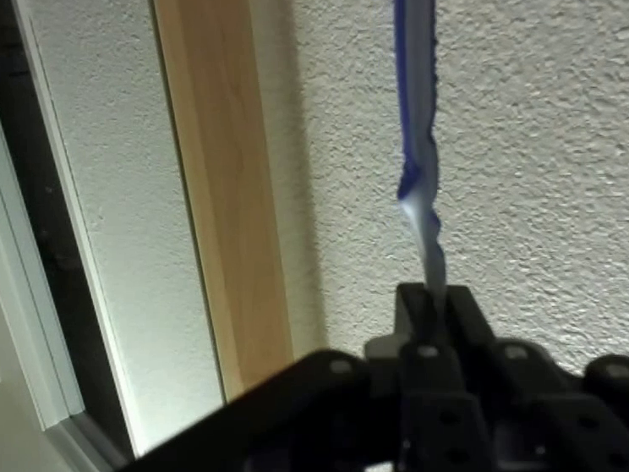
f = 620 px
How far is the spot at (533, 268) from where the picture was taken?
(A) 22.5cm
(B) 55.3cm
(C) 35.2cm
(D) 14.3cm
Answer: (C)
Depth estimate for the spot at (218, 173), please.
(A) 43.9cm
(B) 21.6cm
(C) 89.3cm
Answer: (A)
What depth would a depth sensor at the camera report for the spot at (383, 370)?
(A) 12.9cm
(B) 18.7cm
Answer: (A)
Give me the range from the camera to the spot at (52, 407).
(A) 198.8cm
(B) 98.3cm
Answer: (A)
